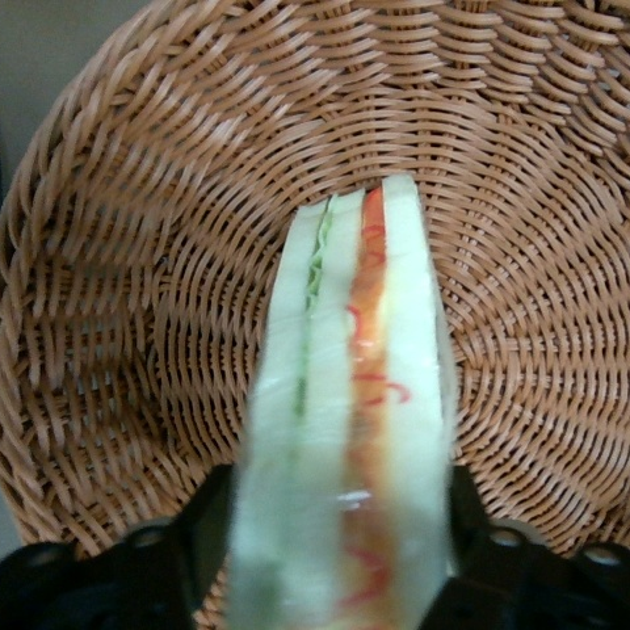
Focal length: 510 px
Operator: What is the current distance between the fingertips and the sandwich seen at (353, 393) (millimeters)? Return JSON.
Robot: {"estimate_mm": 38}
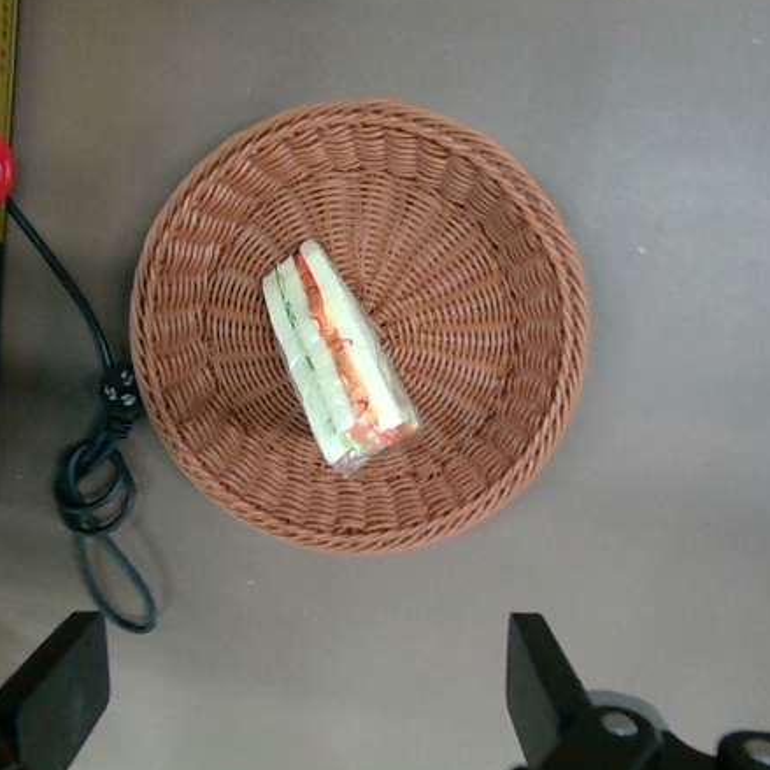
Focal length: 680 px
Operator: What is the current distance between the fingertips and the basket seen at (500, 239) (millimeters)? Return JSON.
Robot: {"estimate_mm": 340}
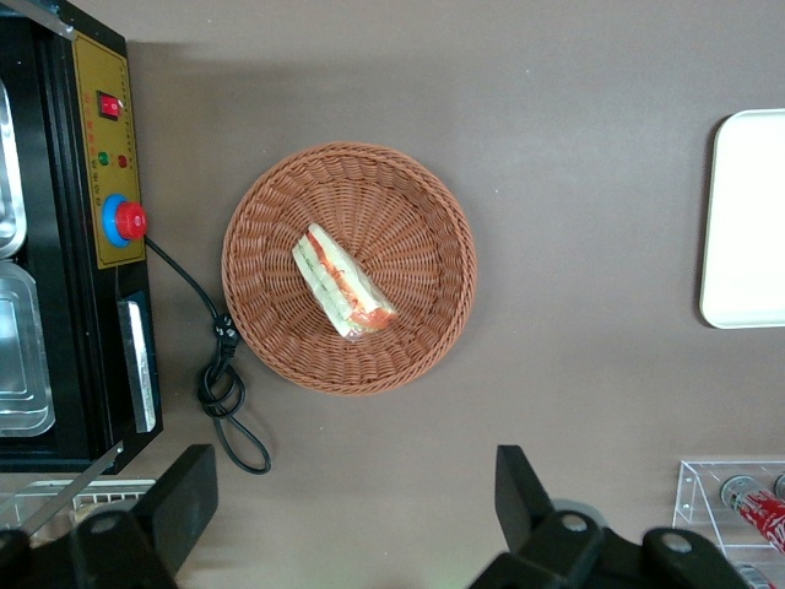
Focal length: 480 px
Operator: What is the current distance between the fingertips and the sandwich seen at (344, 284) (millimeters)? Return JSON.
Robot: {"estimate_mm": 348}
